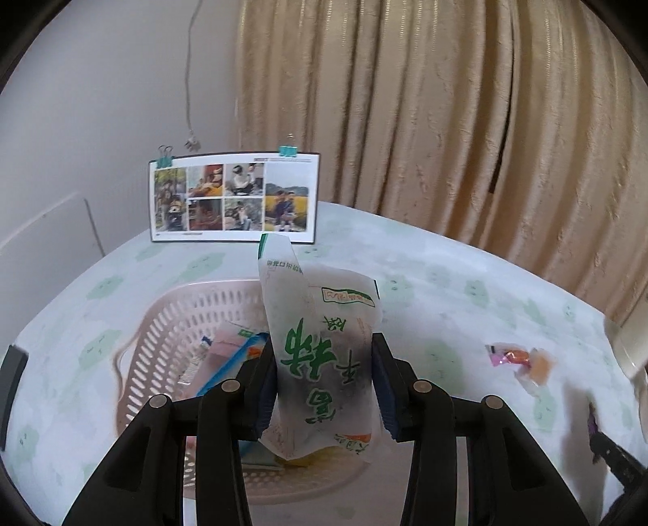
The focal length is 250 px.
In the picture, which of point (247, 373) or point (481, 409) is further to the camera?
point (247, 373)

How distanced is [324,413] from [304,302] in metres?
0.05

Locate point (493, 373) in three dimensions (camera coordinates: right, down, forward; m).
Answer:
(0.192, 0.113, 0.220)

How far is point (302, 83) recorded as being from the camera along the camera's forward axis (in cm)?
67.5

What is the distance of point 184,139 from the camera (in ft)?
2.51

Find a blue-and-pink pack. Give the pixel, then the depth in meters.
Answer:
(233,361), 0.153 meters

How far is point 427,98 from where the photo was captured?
2.010ft

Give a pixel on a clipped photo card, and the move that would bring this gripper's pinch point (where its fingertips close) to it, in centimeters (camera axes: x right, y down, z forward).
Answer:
[233,198], offset (-14.2, -15.2, 22.7)

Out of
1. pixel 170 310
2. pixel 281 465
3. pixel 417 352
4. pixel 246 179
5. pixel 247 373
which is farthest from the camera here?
pixel 246 179

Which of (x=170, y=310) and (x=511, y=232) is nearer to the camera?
(x=170, y=310)

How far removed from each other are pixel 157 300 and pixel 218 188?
239 mm

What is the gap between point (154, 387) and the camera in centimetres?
14.0

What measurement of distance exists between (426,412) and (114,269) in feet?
1.44

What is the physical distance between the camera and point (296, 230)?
38.5 cm

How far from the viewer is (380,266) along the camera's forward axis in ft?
1.20

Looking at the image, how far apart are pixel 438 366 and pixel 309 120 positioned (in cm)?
86.5

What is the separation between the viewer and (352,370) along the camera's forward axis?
10.1 centimetres

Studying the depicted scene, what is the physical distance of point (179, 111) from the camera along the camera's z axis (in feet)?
2.21

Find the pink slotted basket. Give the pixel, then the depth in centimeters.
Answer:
(162, 324), 17.3 centimeters

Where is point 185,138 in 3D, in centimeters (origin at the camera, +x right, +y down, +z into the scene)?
(-55.4, -53.8, 76.7)
